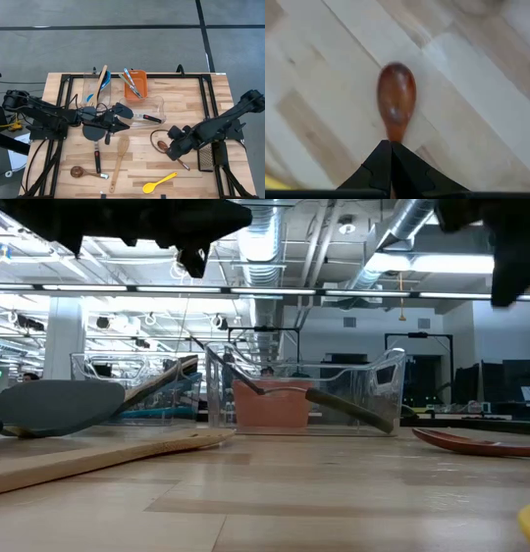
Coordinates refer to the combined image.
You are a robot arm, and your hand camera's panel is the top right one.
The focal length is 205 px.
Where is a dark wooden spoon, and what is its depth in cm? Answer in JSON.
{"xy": [397, 94], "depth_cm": 19.8}
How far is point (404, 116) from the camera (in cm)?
20.4
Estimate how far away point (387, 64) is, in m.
0.228
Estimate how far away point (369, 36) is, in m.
0.231
